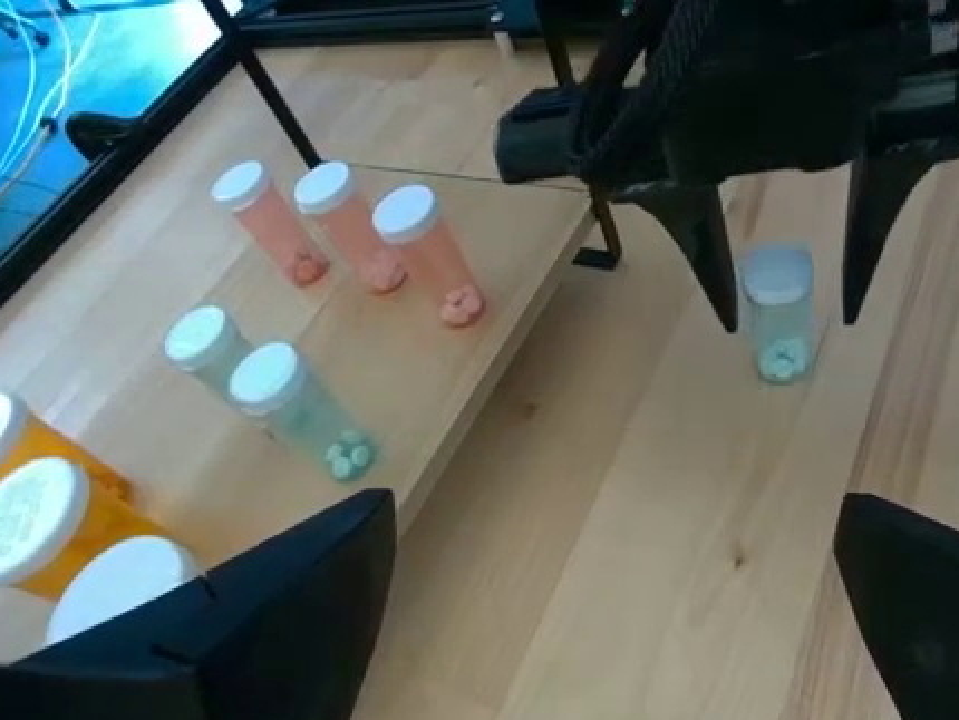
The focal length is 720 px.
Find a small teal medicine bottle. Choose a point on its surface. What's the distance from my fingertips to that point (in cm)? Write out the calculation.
Where the fingertips would meet: pixel (617, 533), depth ≈ 11.0 cm
Small teal medicine bottle: pixel (781, 313), depth ≈ 27.3 cm
Forward = object depth - fingertip depth = 27.3 - 11.0 = 16.3 cm
Right of the fingertips ≈ 7.7 cm
Down from the fingertips ≈ -5.5 cm
Distance = sqrt(forward^2 + right^2 + down^2) = sqrt(16.3^2 + 7.7^2 + (-5.5)^2) = 18.8 cm
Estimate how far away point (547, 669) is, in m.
0.272
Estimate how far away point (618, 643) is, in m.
0.270
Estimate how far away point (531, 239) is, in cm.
34.4
